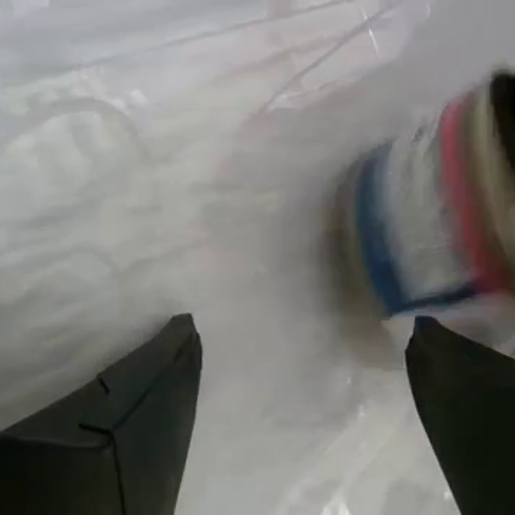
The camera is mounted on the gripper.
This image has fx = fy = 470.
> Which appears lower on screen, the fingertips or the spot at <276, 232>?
The fingertips.
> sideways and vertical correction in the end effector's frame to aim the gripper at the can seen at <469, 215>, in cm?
Right: 4.5 cm, up: 2.6 cm.
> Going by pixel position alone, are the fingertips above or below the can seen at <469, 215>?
Below.
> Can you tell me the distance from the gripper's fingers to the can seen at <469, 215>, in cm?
5.5 cm.
